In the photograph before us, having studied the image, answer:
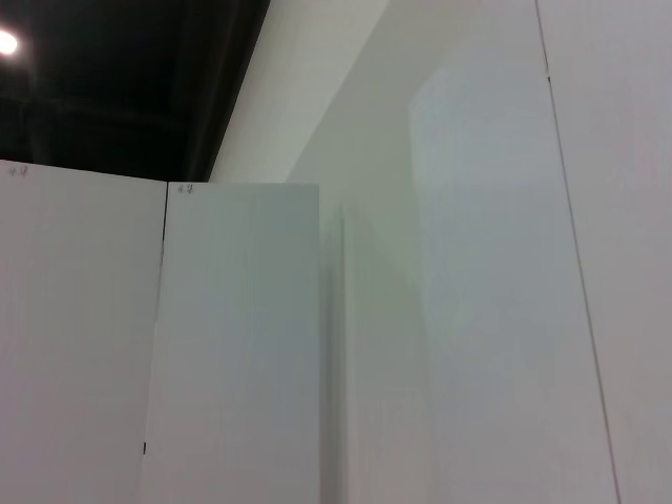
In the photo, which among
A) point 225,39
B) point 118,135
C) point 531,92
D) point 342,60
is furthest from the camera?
point 118,135

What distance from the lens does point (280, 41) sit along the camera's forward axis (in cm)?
217.1

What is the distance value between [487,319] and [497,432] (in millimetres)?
135

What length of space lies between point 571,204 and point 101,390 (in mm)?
967

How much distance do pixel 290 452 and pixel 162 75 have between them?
2.945 m

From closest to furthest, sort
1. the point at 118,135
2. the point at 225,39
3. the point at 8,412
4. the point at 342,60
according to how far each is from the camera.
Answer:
the point at 8,412
the point at 342,60
the point at 225,39
the point at 118,135

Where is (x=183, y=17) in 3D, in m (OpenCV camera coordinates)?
(-0.817, -1.212, 3.281)

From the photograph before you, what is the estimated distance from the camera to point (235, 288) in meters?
1.364

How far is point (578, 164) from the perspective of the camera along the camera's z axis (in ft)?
2.206

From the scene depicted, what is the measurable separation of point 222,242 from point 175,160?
9.684ft

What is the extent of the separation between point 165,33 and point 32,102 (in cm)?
115.0

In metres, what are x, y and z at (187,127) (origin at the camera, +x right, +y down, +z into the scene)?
(-0.946, -0.770, 3.884)

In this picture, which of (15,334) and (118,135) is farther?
(118,135)

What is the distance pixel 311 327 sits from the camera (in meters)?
1.335

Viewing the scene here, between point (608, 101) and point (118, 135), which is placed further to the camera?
point (118, 135)

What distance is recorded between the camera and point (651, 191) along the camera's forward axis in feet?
1.895

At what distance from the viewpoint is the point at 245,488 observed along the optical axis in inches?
47.16

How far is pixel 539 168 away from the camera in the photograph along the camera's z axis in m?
0.732

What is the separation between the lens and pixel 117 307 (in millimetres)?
1327

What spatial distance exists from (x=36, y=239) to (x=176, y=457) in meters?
0.551

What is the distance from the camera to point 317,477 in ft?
3.995

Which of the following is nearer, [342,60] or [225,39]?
[342,60]

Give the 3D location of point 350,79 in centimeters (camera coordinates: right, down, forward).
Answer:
(1.6, -39.1, 142.5)
